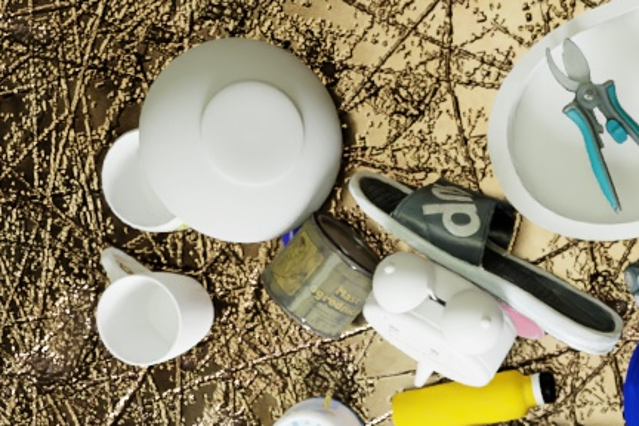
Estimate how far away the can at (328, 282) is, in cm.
119.6
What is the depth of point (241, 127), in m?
1.129
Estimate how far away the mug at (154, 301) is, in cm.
123.7
